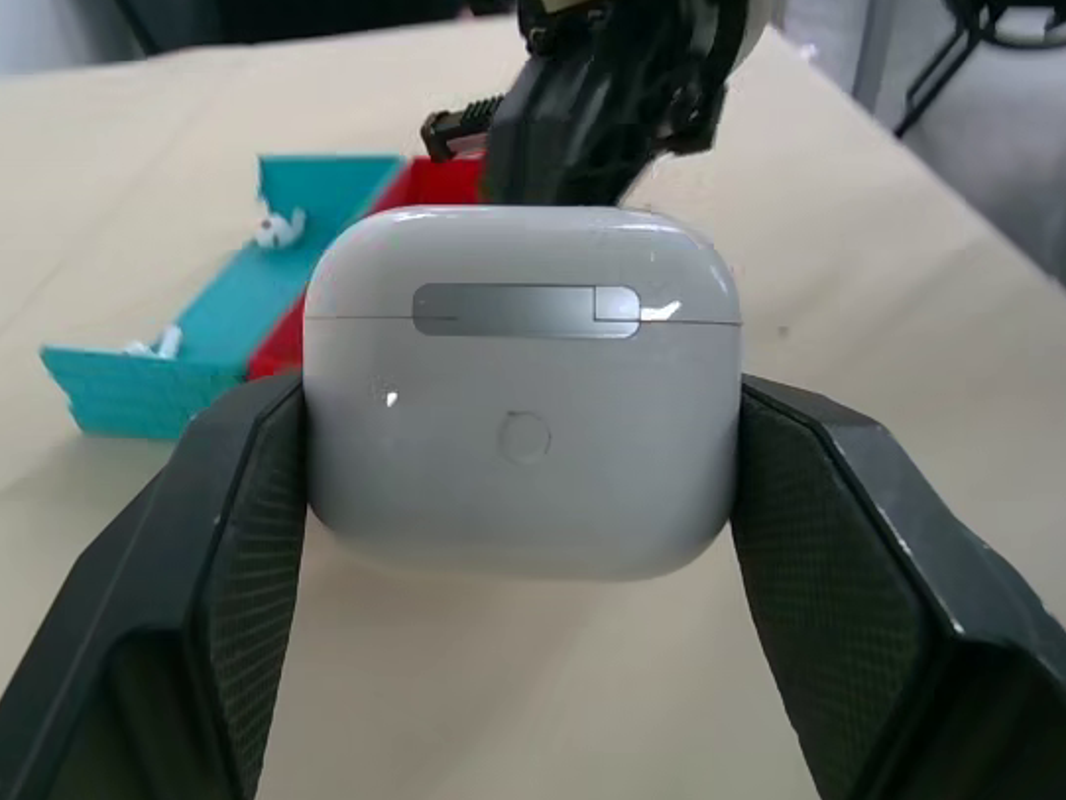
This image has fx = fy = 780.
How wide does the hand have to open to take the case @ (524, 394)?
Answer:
5.2 centimeters wide.
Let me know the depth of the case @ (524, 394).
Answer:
The depth is 8.8 centimeters.
